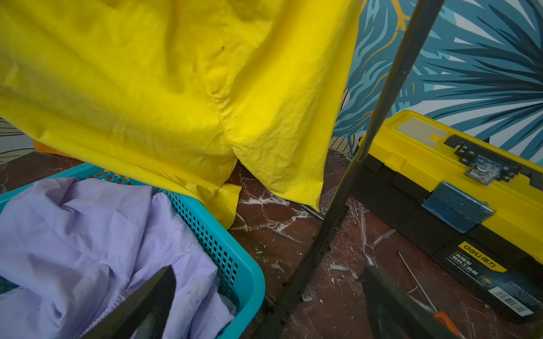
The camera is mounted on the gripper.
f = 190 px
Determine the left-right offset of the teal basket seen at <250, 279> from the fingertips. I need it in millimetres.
21 millimetres left.

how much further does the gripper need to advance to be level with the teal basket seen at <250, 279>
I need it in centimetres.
Something like 9 centimetres.

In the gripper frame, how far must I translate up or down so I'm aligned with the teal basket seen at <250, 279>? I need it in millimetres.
Go 128 millimetres down.

